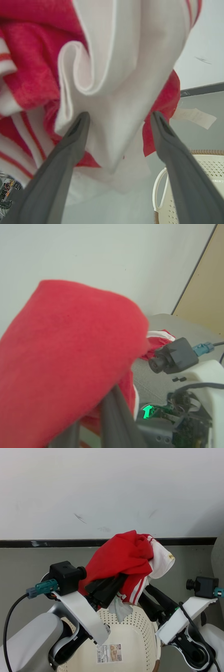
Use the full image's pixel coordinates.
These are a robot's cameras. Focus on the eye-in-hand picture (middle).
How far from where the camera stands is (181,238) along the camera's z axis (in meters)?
1.07

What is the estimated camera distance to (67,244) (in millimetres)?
457

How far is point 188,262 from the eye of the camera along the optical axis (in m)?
1.44

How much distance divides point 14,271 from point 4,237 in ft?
0.28

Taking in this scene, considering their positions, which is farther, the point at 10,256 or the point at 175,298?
the point at 175,298

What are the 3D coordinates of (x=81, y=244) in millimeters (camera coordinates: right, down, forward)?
(-104, -314, 496)

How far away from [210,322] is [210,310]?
0.398 ft

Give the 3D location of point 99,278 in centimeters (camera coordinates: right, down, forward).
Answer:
(-5.1, -25.1, 65.4)

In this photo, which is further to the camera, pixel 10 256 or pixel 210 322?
pixel 210 322

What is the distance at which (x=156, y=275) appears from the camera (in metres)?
1.06

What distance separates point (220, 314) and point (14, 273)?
1.79 meters

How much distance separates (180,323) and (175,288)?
51.7cm

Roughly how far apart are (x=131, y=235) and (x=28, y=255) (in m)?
0.48

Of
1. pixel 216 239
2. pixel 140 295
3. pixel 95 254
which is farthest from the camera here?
pixel 216 239

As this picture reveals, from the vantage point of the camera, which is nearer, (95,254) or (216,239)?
(95,254)

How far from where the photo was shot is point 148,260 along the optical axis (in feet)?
2.87

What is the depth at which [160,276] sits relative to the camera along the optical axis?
1.12 meters

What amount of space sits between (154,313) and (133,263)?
0.72 meters

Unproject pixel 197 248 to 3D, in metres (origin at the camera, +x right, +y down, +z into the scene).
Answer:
(0.791, -0.810, 1.445)

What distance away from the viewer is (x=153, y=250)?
0.86 metres

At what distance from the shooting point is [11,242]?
33.6cm

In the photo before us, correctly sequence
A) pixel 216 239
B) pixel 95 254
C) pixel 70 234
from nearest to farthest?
pixel 70 234
pixel 95 254
pixel 216 239

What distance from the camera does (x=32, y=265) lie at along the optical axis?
407 millimetres
